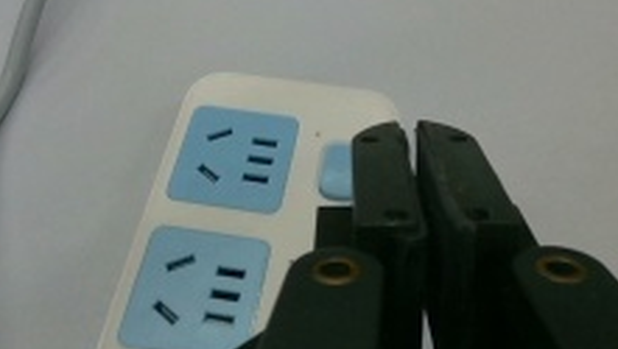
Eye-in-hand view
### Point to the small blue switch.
<336, 174>

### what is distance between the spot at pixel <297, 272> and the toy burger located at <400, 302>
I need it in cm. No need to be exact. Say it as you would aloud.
not visible

